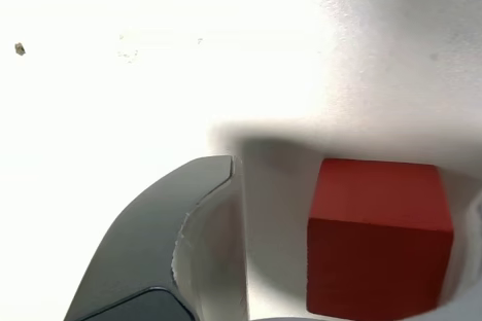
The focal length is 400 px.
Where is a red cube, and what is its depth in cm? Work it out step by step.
Location: (378, 240)
Opposite edges: (307, 237), (451, 246)
Apparent size = √((451 − 307)² + (246 − 237)²) = 144 px
True size ≈ 3.9 cm
Depth = focal length × true size ÷ apparent size = 400 × 3.9 ÷ 144 = 10.8 cm
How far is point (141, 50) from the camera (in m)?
0.150
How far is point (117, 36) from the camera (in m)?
0.149
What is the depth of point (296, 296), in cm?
19.4
